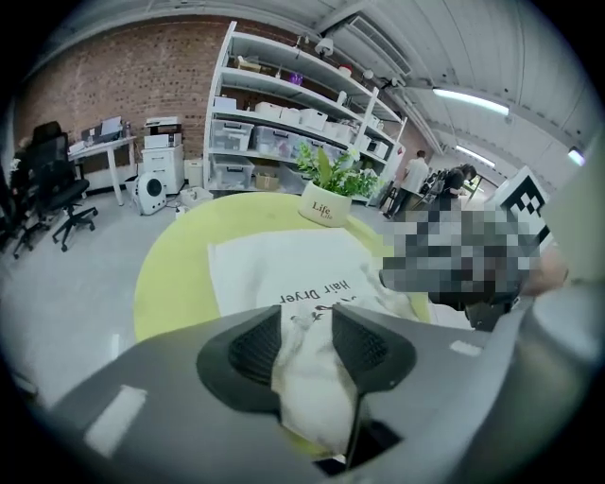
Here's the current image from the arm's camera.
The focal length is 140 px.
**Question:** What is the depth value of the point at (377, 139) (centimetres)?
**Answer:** 222.6 centimetres

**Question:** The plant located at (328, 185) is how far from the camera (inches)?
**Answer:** 12.0 inches

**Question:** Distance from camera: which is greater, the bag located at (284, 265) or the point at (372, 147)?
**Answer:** the point at (372, 147)

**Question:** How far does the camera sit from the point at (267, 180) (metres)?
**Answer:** 1.651 metres

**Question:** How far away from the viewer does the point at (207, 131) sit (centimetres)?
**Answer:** 104.3 centimetres

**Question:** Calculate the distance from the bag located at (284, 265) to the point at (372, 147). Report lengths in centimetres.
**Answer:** 294.6 centimetres

